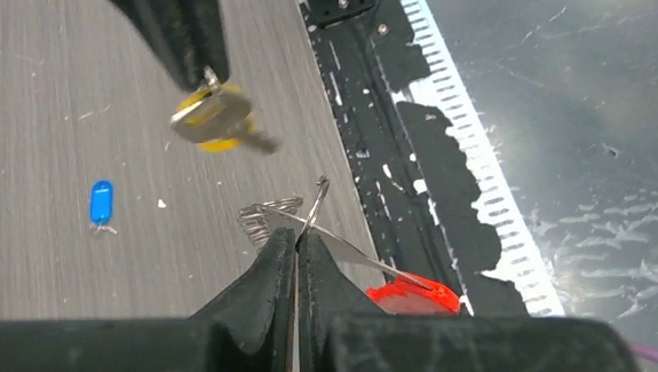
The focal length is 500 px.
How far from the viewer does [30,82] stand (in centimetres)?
57.4

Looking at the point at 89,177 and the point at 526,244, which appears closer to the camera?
the point at 526,244

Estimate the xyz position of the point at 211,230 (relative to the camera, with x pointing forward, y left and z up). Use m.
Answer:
(0.473, 0.114, -0.043)

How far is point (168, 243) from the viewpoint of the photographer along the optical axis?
1.559ft

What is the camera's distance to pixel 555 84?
1.550 feet

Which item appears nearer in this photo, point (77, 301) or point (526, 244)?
point (526, 244)

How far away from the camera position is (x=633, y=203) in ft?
1.39

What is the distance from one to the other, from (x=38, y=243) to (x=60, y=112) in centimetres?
15.5

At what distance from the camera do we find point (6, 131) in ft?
1.81

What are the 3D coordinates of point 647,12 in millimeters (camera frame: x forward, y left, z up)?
(485, -304, 167)

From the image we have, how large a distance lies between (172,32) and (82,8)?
23.00 inches

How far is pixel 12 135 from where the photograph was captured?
0.55 m

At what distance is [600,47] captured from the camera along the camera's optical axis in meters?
0.48

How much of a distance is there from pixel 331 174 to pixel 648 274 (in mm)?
274

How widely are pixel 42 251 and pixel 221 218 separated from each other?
19.4 centimetres

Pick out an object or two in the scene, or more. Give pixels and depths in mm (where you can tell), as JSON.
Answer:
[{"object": "blue key", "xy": [101, 203], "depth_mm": 498}, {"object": "keyring", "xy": [312, 213]}, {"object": "red tag", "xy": [413, 298]}, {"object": "yellow key", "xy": [213, 118], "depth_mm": 151}]

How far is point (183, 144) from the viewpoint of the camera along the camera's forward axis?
511 millimetres

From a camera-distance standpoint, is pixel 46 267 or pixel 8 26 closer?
pixel 46 267
